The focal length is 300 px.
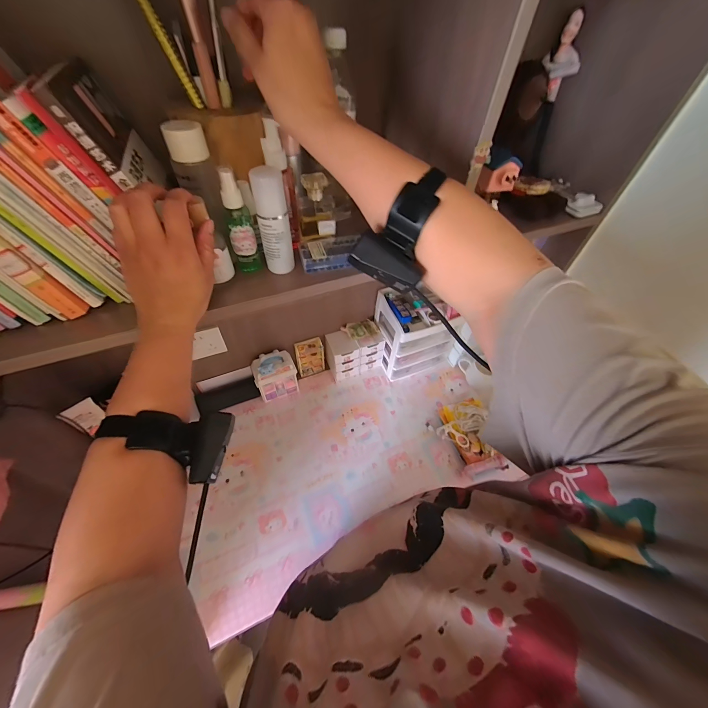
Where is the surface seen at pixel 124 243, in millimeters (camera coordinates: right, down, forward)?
(-224, -108, 295)

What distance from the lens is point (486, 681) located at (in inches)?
6.28

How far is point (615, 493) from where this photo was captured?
16.9cm

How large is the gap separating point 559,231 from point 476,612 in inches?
29.87

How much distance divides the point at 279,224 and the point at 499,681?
42.9 centimetres

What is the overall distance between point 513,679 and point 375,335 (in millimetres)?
767

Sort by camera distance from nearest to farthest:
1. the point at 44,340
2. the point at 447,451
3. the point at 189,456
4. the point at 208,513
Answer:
1. the point at 189,456
2. the point at 44,340
3. the point at 208,513
4. the point at 447,451

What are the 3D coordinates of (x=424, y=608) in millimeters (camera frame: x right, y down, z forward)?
(47, 171, 202)

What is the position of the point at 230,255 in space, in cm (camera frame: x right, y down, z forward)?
(-16.4, -13.1, 40.2)

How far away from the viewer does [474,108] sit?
14.01 inches

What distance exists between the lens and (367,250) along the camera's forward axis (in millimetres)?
286

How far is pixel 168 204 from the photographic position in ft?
0.969

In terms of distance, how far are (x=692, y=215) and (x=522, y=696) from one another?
0.623 metres

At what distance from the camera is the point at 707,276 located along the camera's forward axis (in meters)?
0.456

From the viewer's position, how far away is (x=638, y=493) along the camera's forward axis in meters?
0.159

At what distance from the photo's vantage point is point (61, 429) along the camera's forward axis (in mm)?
526

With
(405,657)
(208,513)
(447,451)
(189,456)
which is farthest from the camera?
(447,451)

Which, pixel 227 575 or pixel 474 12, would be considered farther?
pixel 227 575

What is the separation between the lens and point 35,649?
0.190 metres

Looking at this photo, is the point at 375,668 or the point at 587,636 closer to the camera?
the point at 587,636

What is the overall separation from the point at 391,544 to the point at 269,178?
1.313ft

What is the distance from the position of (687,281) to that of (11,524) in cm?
109.7

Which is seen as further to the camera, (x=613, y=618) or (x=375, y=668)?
(x=375, y=668)
